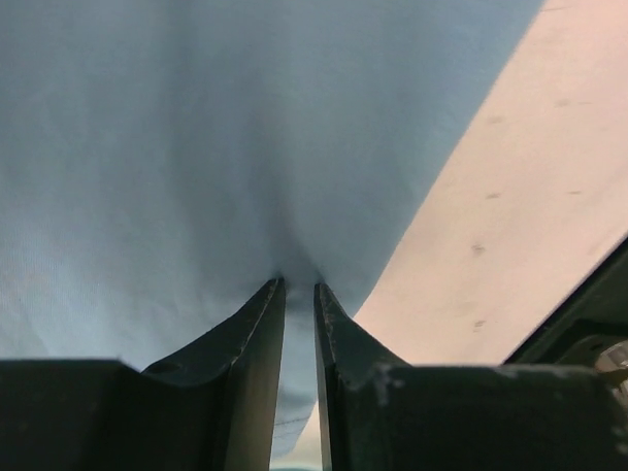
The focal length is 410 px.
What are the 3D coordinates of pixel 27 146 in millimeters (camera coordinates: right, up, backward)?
(-76, 24, -107)

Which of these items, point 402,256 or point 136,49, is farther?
point 402,256

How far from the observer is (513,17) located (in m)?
0.104

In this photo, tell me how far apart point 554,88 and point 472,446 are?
12.2 centimetres

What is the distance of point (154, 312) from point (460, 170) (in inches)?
4.81

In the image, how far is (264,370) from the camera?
0.100 metres

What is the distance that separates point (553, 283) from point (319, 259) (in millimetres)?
111

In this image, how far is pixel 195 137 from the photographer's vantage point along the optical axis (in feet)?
0.377

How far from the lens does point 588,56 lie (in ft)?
0.375

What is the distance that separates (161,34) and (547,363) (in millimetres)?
234

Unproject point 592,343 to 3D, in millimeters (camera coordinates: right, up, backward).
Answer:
(144, -56, -207)

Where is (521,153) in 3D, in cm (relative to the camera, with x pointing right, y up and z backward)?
(6.7, 2.7, -13.2)

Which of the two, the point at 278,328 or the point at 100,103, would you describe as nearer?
the point at 100,103

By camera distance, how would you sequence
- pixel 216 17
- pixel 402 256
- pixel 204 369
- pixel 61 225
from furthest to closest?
pixel 402 256 > pixel 61 225 > pixel 216 17 > pixel 204 369

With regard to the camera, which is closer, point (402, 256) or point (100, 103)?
point (100, 103)

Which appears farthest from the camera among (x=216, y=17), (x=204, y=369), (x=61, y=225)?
(x=61, y=225)

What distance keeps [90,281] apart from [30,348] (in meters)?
0.043

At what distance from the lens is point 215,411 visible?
0.055 metres

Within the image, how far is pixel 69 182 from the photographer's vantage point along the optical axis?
0.116 m

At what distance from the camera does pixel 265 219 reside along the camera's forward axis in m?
0.136

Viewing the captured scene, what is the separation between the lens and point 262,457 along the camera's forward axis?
0.098 meters

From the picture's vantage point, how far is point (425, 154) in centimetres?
12.5

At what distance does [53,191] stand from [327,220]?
0.275ft
